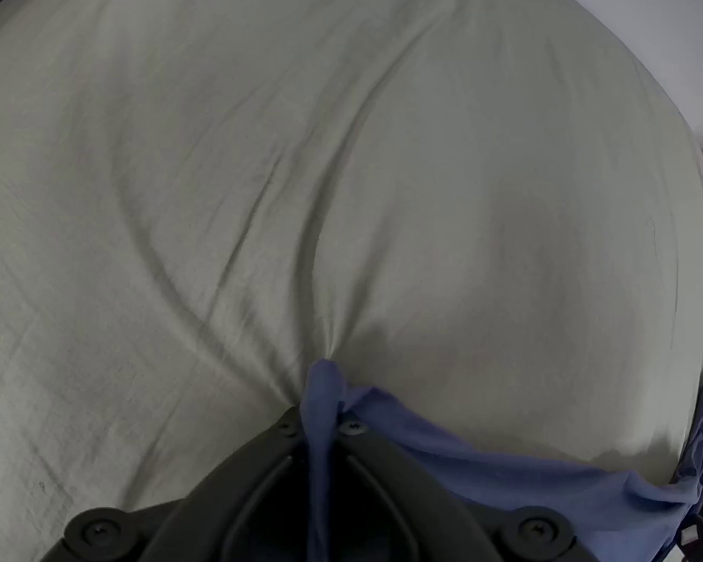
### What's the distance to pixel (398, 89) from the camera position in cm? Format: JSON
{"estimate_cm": 12.2}

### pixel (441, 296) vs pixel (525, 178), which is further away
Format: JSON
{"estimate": "pixel (525, 178)"}

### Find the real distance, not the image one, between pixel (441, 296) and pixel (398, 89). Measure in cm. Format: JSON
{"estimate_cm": 9.5}

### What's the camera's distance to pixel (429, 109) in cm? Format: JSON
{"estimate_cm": 12.3}

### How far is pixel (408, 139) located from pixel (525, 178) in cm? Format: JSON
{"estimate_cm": 6.3}

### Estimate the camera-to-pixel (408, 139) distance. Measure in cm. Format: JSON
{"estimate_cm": 11.7}

